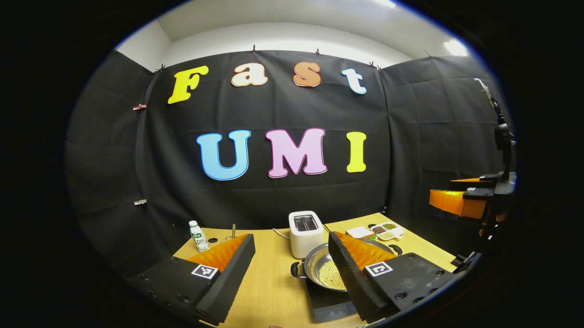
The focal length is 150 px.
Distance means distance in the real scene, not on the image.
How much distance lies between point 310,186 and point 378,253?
0.864 meters

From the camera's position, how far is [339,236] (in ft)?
0.420

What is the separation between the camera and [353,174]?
3.241ft

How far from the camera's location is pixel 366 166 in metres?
1.002

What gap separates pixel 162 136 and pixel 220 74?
0.611m

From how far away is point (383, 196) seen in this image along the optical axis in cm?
105.0

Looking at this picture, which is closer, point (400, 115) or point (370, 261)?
point (370, 261)

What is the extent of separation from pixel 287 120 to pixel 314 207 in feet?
2.131

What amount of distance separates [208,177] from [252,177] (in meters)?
0.277

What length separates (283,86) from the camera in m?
0.877

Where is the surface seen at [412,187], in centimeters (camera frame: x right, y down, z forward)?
(93.3, 20.6, 89.6)

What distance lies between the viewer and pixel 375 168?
3.340 feet

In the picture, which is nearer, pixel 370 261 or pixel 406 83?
pixel 370 261

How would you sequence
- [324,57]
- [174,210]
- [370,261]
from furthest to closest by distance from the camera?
[324,57] > [174,210] > [370,261]

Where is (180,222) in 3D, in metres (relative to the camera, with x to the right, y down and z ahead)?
(-0.741, 0.440, 0.751)

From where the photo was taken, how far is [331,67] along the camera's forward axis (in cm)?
91.9

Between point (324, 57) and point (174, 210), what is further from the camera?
point (324, 57)

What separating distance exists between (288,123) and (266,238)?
2.462ft

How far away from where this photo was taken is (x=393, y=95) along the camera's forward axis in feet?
3.172

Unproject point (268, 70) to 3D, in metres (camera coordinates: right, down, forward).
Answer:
(-0.160, -0.711, 0.845)

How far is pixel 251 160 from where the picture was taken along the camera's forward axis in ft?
2.866

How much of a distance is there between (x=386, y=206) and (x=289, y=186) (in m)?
0.870

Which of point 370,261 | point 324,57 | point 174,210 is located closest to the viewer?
point 370,261
